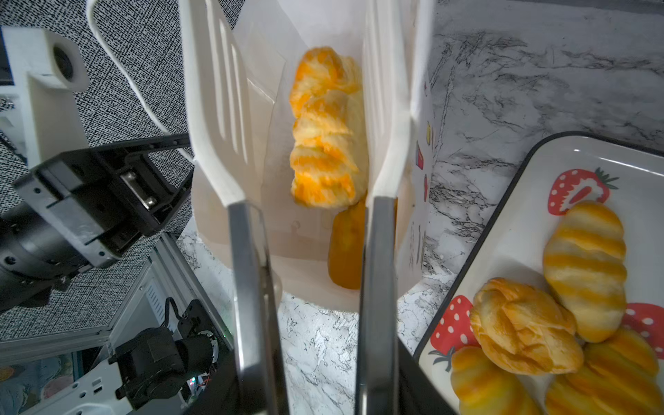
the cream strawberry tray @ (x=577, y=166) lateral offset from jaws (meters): 0.306 to the right
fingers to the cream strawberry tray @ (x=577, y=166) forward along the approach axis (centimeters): 19.6
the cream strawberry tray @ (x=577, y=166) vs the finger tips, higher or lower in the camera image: higher
